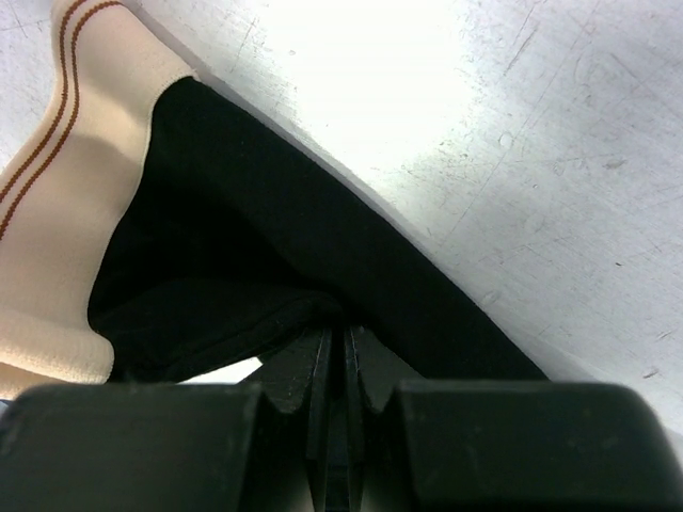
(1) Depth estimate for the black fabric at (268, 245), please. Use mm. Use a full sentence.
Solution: The camera sees the black fabric at (268, 245) at a depth of 128 mm.
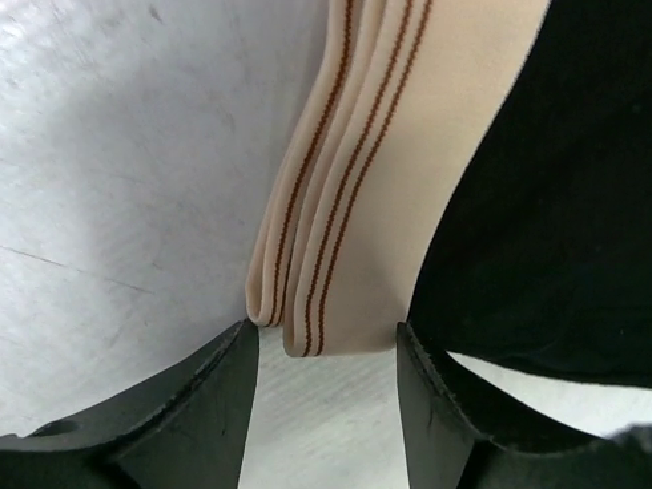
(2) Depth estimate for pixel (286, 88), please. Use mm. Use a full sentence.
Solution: The camera sees pixel (286, 88) at a depth of 123 mm.
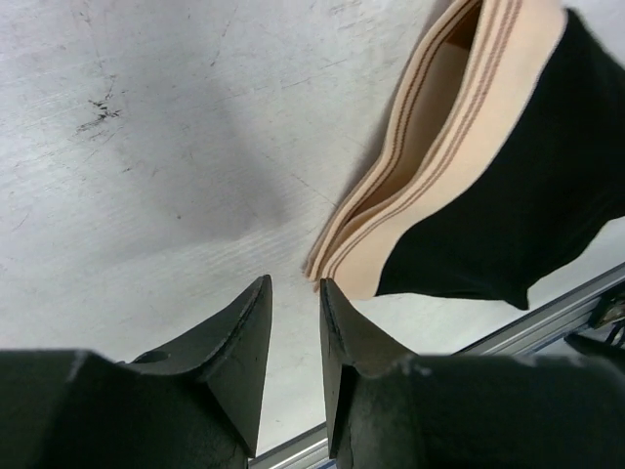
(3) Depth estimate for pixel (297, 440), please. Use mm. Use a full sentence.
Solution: The camera sees pixel (297, 440) at a depth of 327 mm.
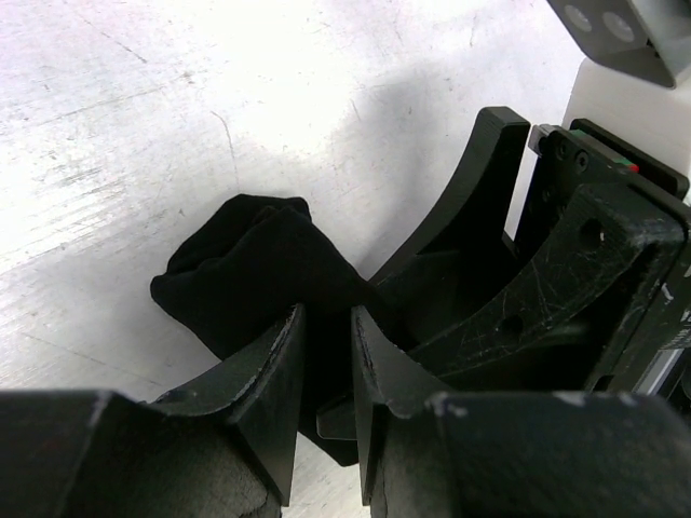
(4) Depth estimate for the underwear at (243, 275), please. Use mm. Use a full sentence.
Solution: The camera sees the underwear at (243, 275) at a depth of 145 mm.
